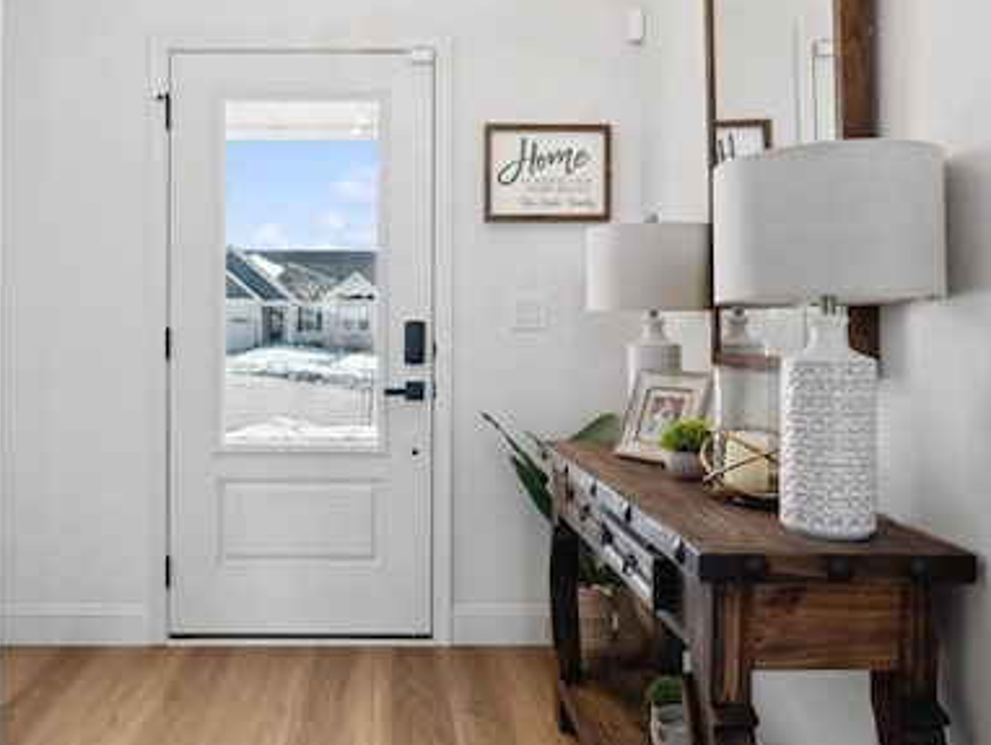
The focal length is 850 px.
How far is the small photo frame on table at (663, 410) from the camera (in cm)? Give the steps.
Opposite edges: (615, 453), (711, 375)
Real size ≈ 32.1 cm
Apparent size = √((711 − 615)² + (453 − 375)²) = 124 px
Depth = focal length × real size / apparent size = 850 × 32.1 / 124 = 220.0 cm
